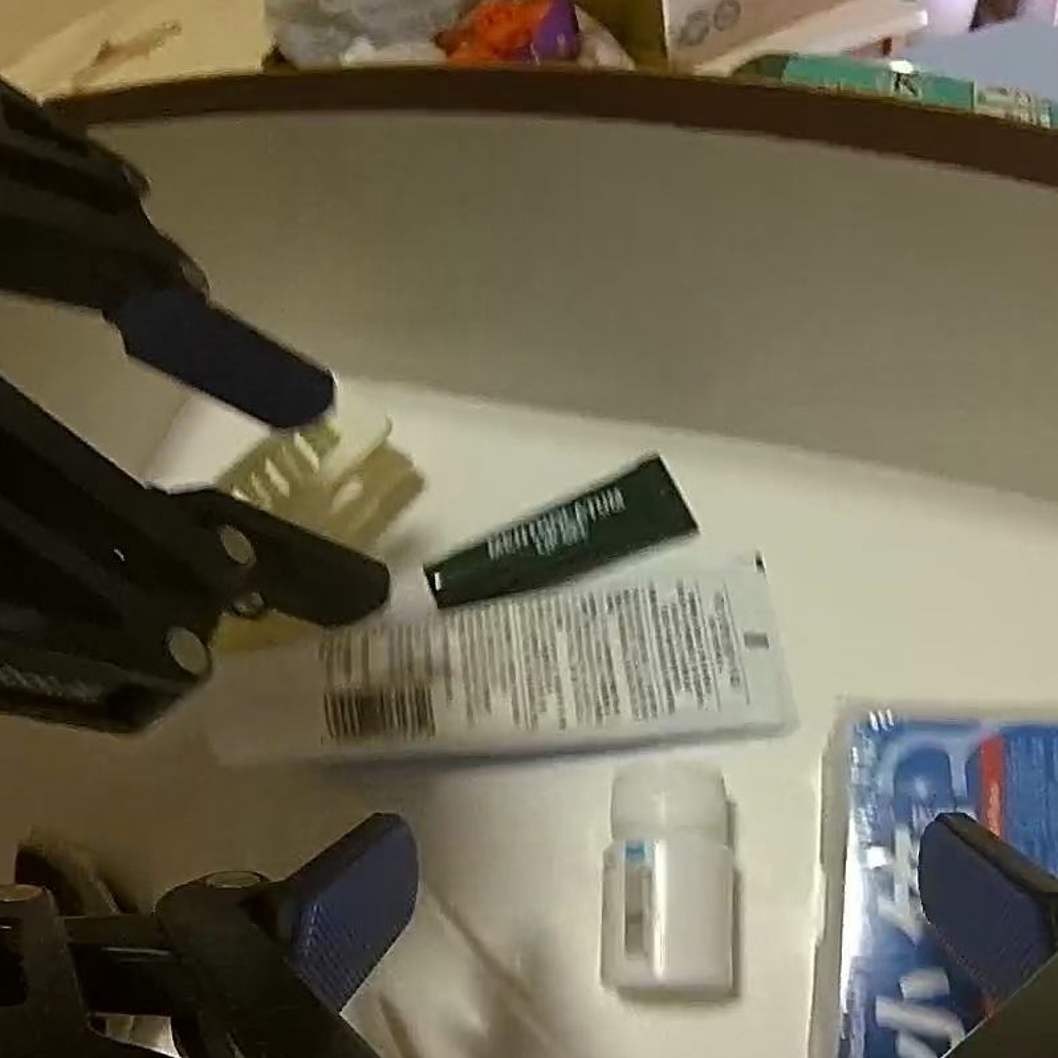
<question>Do you know how wide the small white bottle at pixel <671, 854> is?</question>
<answer>1.0 in wide.</answer>
<question>depth from camera for the small white bottle at pixel <671, 854></question>
<answer>That's 7.4 in.</answer>
